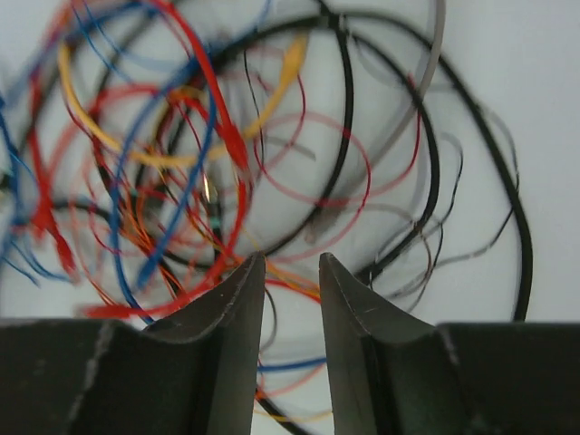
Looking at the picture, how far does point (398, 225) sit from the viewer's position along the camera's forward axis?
0.272m

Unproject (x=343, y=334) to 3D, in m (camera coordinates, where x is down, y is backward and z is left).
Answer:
(0.025, -0.076, -0.011)

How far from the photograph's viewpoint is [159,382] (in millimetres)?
44

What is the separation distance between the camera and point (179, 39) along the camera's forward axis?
28.6cm

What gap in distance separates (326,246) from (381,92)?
12.4 cm

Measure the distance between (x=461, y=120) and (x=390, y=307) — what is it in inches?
8.63

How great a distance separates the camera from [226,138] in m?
0.253

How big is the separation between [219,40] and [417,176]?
0.189 meters

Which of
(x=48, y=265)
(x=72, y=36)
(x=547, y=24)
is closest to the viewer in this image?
(x=547, y=24)

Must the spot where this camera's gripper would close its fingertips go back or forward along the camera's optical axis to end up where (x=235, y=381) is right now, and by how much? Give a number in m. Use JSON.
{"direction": "back", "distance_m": 0.074}

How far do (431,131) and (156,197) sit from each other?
218mm

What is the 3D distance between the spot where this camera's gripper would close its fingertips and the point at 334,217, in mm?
129

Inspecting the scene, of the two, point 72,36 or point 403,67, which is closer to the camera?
point 403,67

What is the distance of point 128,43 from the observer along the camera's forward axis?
29.2 cm

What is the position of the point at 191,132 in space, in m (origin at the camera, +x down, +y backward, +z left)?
(-0.071, -0.290, 0.084)

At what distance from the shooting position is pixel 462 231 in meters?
0.265

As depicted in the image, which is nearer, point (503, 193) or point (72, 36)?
point (503, 193)

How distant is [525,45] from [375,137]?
120mm

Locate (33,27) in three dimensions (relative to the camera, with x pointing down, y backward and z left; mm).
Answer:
(-167, -305, 226)

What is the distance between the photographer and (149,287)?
0.306 metres

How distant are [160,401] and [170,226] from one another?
24.1 centimetres

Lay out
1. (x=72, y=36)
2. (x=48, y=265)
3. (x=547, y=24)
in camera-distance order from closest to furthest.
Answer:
(x=547, y=24) < (x=72, y=36) < (x=48, y=265)

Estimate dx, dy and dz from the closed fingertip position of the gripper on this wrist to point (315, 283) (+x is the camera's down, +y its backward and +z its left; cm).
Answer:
(3.4, -13.5, -1.9)

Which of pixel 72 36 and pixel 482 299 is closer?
pixel 482 299

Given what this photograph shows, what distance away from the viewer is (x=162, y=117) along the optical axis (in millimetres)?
282

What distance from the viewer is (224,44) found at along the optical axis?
0.277 meters

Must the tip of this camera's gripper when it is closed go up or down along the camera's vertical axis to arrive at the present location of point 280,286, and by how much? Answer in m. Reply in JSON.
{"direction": "down", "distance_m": 0.037}
